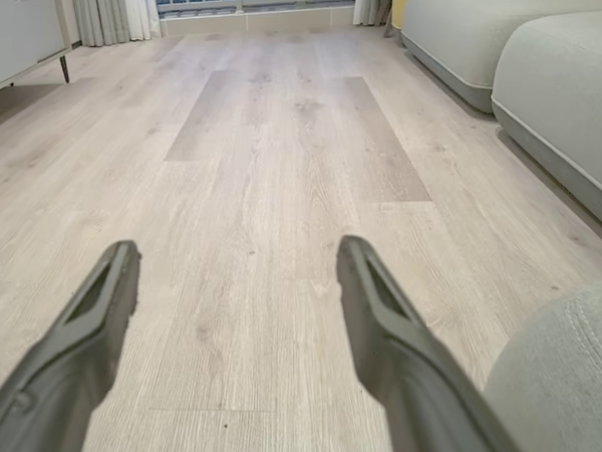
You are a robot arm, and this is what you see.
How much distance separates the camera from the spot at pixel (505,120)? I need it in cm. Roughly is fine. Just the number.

154

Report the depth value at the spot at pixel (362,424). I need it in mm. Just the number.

738

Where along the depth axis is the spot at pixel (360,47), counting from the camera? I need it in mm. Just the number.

2933

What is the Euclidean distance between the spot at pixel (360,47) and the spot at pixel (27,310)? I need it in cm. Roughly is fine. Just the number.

250

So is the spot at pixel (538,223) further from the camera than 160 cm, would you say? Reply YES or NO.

NO

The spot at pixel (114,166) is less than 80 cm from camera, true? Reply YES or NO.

NO

